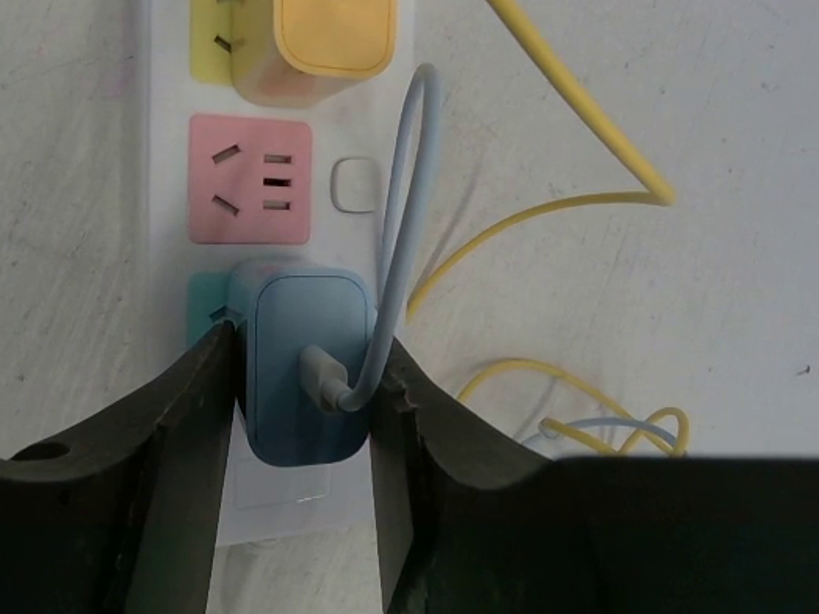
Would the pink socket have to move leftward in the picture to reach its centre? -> no
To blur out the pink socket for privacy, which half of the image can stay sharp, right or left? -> right
